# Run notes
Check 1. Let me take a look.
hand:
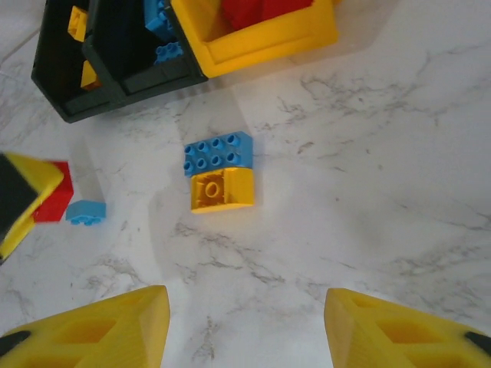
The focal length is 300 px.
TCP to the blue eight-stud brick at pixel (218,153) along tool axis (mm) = 183
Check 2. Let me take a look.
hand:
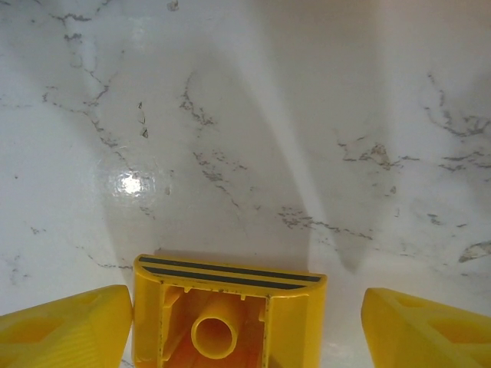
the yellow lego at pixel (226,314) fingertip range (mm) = 10
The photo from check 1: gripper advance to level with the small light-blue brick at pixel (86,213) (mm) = 229
